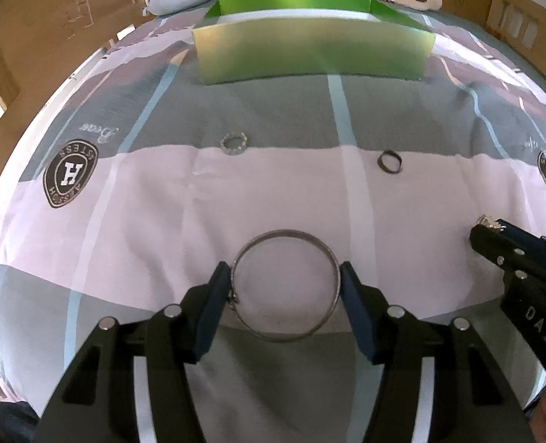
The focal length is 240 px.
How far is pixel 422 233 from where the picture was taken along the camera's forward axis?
0.134 meters

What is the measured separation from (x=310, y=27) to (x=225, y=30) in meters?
0.083

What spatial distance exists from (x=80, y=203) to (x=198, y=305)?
0.579 ft

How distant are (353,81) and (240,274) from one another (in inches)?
8.88

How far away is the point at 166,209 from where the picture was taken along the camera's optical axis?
0.155 m

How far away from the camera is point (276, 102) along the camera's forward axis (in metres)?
0.201

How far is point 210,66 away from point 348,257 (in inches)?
8.84

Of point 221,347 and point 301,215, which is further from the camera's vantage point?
point 301,215

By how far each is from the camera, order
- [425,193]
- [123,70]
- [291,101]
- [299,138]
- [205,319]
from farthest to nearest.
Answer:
[123,70]
[291,101]
[299,138]
[425,193]
[205,319]

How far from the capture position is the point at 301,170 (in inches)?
6.41

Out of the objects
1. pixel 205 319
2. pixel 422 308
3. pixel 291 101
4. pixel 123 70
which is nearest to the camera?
pixel 205 319

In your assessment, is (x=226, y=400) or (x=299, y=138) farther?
(x=299, y=138)

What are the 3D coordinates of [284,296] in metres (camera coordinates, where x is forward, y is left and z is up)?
(0.125, -0.006, -0.042)

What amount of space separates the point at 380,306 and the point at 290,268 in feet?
0.197

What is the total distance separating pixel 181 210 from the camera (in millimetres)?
154

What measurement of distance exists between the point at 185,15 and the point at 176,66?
1.458 ft

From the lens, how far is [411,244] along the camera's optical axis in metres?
0.132

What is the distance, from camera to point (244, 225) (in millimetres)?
146

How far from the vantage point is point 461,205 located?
14.0 centimetres

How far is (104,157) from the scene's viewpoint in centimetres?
18.9

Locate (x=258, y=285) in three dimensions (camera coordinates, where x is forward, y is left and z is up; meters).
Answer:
(0.129, 0.009, -0.036)

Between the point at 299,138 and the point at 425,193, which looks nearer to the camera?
the point at 425,193

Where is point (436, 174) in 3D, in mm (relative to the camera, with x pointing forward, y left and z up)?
(154, -132, 36)
